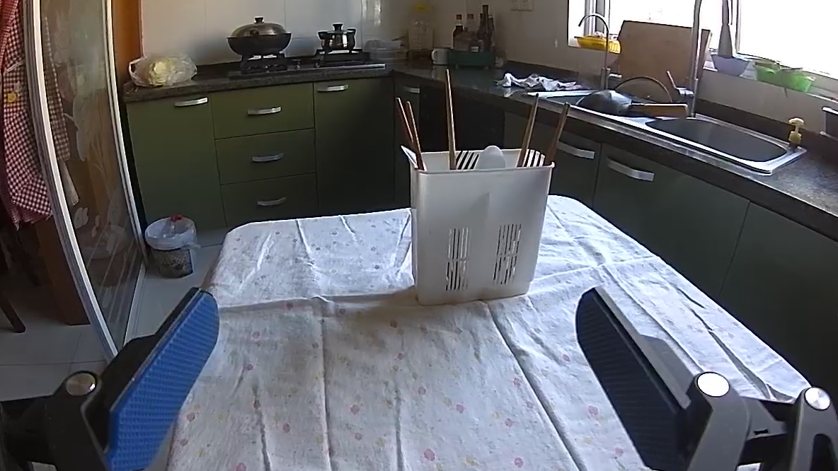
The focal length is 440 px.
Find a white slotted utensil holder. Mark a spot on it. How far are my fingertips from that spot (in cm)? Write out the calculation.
Where the fingertips would meet: at (395, 286), depth ~ 13.1 cm
White slotted utensil holder: at (480, 230), depth ~ 43.6 cm
Ahead = object depth - fingertip depth = 43.6 - 13.1 = 30.5 cm
Right of the fingertips ~ 8.6 cm
Down from the fingertips ~ 2.3 cm
Total distance = sqrt(ahead**2 + right**2 + down**2) = sqrt(30.5**2 + 8.6**2 + 2.3**2) = 31.8 cm
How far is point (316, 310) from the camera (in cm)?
45.2
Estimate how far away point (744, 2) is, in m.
1.026
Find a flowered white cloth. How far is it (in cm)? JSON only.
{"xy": [400, 431], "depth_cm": 30.0}
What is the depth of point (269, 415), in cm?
30.9
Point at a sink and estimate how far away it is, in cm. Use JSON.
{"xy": [719, 138], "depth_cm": 98.7}
